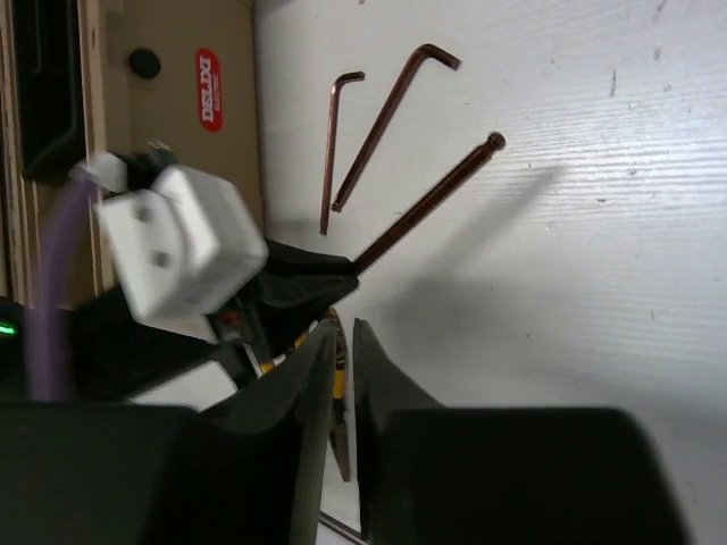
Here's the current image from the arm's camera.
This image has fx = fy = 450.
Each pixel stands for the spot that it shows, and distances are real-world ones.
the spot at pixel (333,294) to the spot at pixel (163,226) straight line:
15.2 cm
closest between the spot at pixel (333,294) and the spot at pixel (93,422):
the spot at pixel (93,422)
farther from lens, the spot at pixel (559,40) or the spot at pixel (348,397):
the spot at pixel (348,397)
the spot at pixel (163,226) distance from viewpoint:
15.0 cm
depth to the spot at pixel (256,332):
23.3 cm
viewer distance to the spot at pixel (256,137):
46.9 cm
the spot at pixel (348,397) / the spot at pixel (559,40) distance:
32.5 cm
